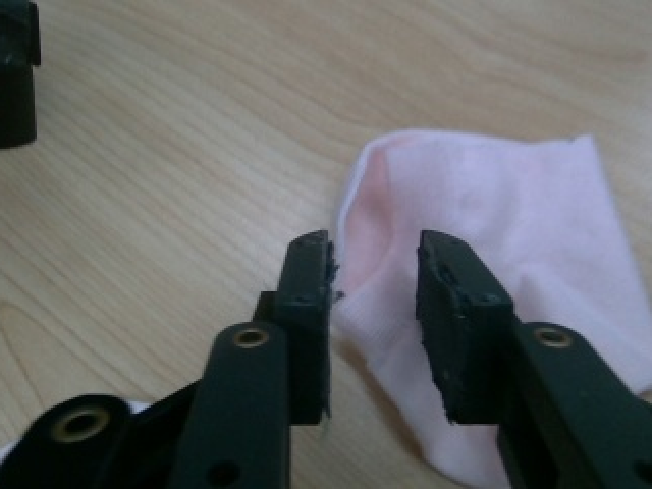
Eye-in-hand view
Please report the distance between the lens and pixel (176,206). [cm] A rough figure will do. 16
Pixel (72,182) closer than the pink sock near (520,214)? No.
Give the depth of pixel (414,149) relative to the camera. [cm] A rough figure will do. 12
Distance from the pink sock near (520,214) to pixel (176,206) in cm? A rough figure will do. 11
